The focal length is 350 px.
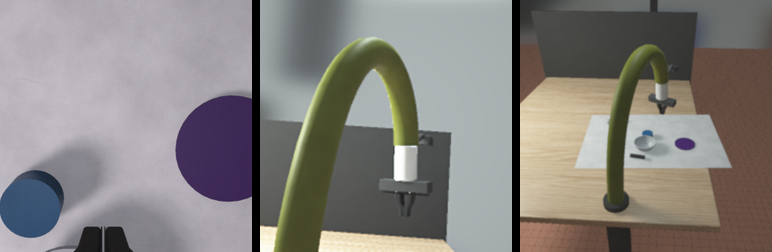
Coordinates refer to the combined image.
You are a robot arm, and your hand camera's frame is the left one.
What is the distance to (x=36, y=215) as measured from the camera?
285mm

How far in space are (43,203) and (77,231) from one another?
5.3cm

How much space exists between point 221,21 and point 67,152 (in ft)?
0.567

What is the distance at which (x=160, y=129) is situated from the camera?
311 mm

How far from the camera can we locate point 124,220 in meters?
0.320

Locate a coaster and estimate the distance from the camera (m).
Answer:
[230,148], 0.313 m

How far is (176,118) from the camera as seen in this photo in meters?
0.311

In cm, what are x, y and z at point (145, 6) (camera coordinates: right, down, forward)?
(1.6, -10.0, 29.6)

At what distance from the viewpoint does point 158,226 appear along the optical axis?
32.3 centimetres

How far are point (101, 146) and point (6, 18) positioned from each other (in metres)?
0.137

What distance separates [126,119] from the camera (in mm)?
308

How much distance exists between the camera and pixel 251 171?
12.50 inches

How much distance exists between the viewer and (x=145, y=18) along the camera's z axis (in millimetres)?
297

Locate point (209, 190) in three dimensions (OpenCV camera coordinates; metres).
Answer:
(0.074, 0.058, 0.317)

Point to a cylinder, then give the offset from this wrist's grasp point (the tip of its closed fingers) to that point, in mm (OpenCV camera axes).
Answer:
(32, 204), offset (-66, 6, 108)

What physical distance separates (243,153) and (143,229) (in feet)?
0.367
